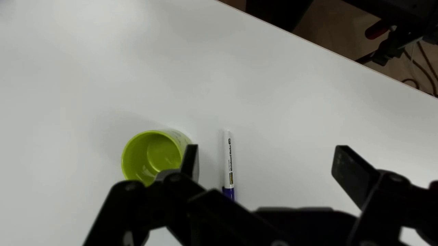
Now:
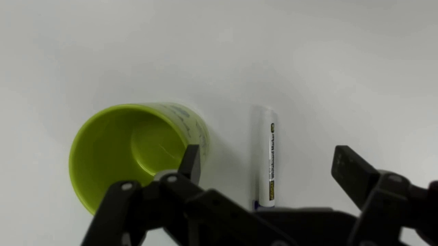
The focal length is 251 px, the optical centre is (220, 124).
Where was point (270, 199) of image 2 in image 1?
[230, 183]
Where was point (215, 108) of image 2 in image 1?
[196, 131]
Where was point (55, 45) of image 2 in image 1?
[100, 97]
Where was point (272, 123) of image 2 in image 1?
[229, 138]
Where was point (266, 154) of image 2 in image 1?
[226, 156]
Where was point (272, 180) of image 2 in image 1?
[231, 172]
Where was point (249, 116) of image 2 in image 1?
[216, 134]
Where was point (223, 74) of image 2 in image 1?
[200, 111]
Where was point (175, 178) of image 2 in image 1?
on the gripper
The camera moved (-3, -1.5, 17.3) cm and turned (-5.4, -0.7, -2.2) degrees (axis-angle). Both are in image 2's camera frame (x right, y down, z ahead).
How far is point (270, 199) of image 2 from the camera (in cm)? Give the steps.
Same point in image 1: (230, 183)
Lens distortion: small
Without the rotation = (230, 183) rotated by (5.4, 0.7, 2.2) degrees = (231, 159)
Parallax in y = 159 − 199 = -40 px
Pixels from centre = 159 − 124 = 35 px
Depth = (focal length × move down − pixels from centre × move ahead) / parallax = (251 × (-1.5) − 35 × 17.3) / (-40) = (-376.5 − 605.5) / (-40) = -982 / (-40) = 24.6 cm
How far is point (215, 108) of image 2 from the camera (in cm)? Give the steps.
Same point in image 1: (196, 131)
Lens distortion: small
Without the rotation = (196, 131) rotated by (5.4, 0.7, 2.2) degrees = (199, 106)
Parallax in x = 199 − 215 = -16 px
Pixels from centre = 199 − 220 = -21 px
Depth = (focal length × move right − pixels from centre × move ahead) / parallax = (251 × (-3) − (-21) × 17.3) / (-16) = (-753 − (-363.3)) / (-16) = -389.7 / (-16) = 24.4 cm
